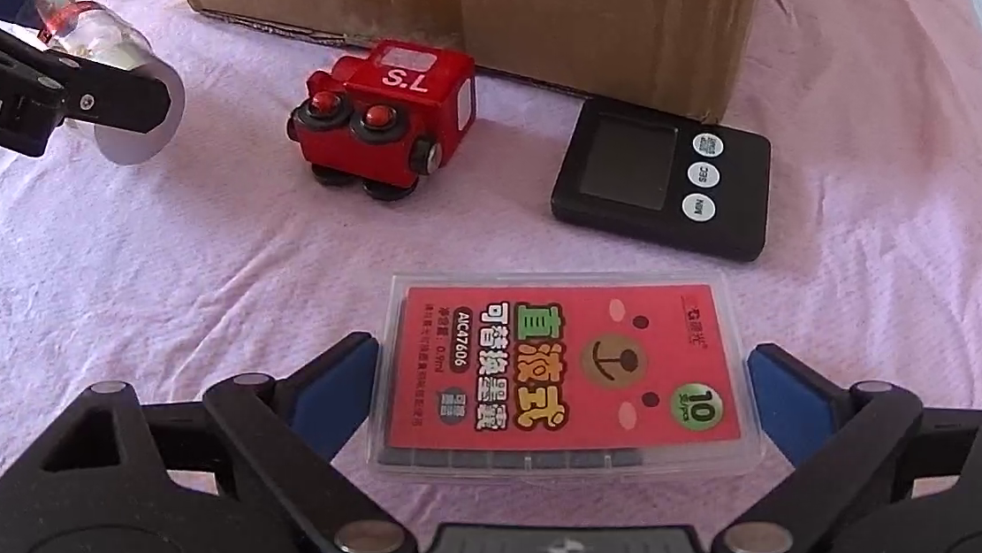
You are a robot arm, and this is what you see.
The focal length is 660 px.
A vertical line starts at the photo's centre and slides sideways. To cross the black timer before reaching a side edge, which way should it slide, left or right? right
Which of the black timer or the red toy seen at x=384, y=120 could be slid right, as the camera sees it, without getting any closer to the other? the black timer
